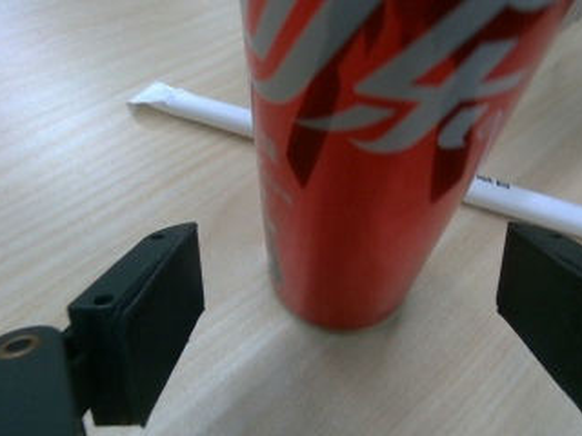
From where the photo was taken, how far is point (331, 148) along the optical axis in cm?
8.2

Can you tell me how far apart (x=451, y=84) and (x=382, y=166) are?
2.2cm

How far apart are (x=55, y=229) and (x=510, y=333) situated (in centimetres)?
18.9

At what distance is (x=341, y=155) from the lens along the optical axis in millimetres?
83

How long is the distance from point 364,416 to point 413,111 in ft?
0.344

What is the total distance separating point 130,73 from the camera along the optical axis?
0.767ft

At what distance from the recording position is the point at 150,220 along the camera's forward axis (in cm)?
17.6

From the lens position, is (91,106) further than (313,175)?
Yes

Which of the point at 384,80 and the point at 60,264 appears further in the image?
the point at 60,264

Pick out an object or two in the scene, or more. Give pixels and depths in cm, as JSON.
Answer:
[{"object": "upright red aluminium can", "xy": [373, 155], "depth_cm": 8.0}]

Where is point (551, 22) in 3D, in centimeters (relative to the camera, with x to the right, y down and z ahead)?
(4.4, -3.3, 6.3)

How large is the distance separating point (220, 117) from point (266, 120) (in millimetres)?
122

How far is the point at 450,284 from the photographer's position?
0.518 ft

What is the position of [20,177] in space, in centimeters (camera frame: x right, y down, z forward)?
(-12.3, -1.9, 19.0)

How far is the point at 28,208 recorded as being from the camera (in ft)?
0.589

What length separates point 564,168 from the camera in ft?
0.640

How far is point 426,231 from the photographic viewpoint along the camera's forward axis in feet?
0.342

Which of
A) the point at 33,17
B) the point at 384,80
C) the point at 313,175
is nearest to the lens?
the point at 384,80
